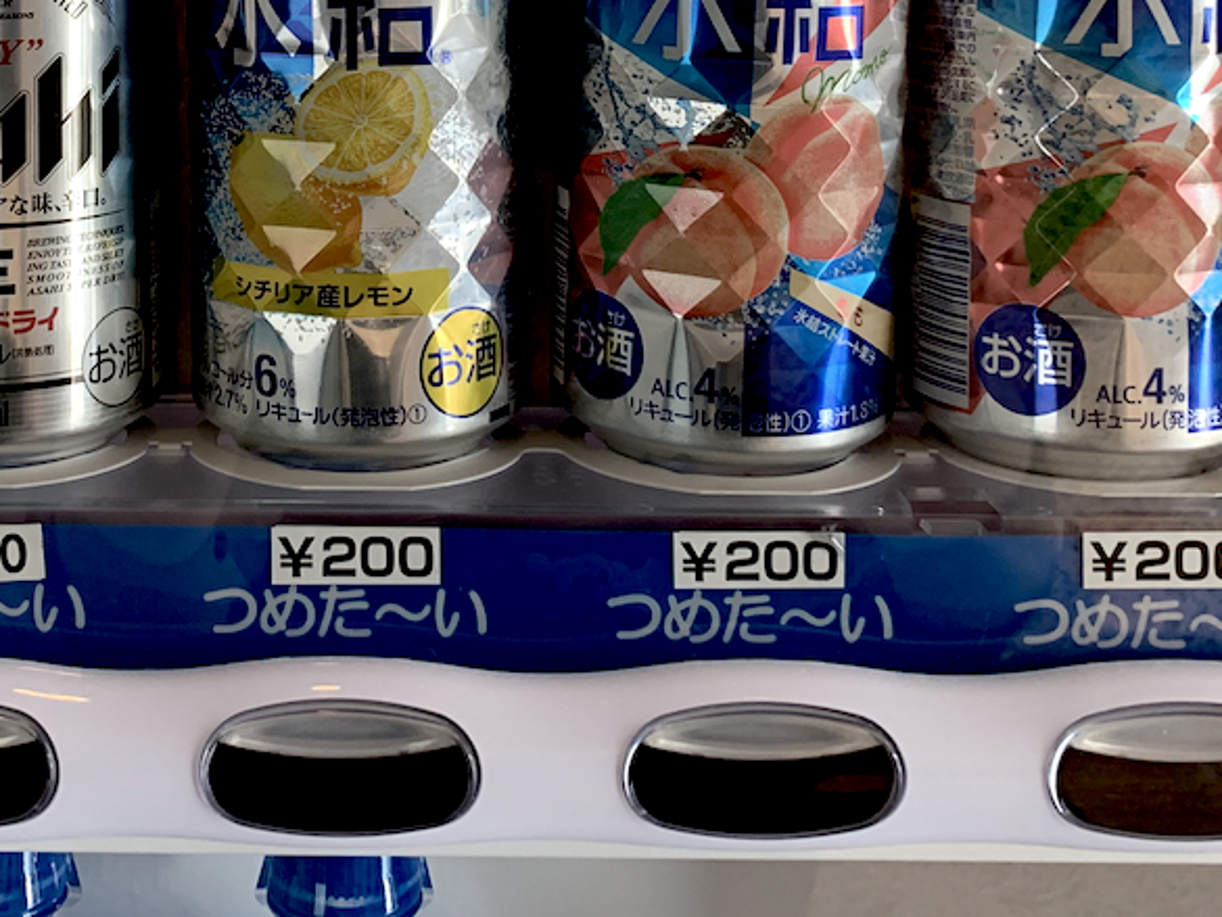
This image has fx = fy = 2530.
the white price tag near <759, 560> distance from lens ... 46.0 centimeters
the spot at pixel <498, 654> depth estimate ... 46.4 centimeters
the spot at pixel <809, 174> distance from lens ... 46.7 centimeters
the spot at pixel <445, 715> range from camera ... 45.3 centimeters
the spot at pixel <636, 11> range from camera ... 47.0 centimeters
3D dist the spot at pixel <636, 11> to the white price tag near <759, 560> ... 10.4 centimeters
